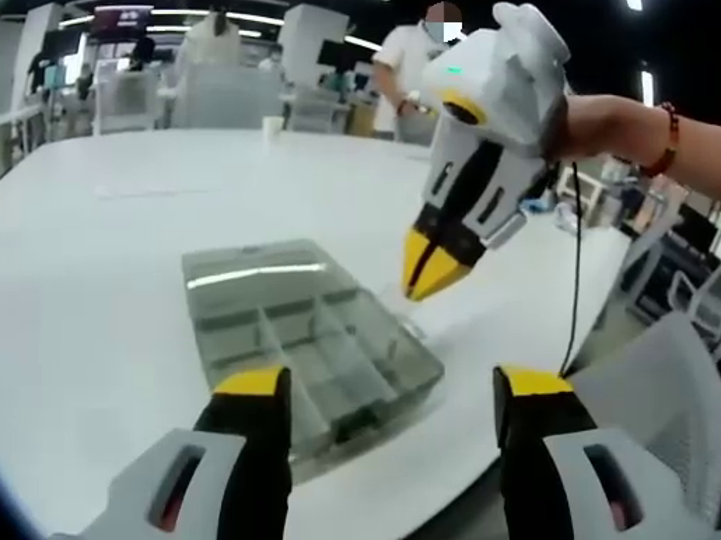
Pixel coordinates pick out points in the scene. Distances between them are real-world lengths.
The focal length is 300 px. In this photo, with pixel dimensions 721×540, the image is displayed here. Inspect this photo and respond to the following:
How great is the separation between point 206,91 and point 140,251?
3.262 feet

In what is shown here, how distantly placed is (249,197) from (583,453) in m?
0.548

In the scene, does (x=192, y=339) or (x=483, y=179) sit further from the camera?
(x=192, y=339)

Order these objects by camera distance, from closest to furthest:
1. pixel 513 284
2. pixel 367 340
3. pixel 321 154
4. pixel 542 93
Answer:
pixel 542 93, pixel 367 340, pixel 513 284, pixel 321 154

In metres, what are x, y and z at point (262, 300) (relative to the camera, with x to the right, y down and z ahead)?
(-0.095, 0.030, 0.277)

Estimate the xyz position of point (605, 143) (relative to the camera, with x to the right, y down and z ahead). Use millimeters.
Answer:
(182, -91, 151)

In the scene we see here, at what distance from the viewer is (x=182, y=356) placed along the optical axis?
0.222 metres

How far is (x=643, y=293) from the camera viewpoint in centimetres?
188.8

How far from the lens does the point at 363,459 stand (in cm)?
18.8

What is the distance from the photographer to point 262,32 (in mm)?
4064

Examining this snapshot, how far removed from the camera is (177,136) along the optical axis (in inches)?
30.40

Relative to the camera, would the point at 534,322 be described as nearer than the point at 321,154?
Yes

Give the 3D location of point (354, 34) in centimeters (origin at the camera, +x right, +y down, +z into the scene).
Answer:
(-22.3, -425.6, 418.5)

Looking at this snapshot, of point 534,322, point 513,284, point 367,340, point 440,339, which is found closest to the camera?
point 367,340

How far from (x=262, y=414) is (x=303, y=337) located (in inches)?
7.85

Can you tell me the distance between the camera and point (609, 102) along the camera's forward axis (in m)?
0.135

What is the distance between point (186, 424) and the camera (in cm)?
17.3

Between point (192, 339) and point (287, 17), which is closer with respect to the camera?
point (192, 339)

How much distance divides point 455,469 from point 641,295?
312.5 centimetres

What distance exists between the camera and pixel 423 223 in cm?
20.8

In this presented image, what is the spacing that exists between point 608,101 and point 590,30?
4127mm

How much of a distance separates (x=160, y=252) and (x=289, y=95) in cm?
278.7

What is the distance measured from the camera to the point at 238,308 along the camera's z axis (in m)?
0.255
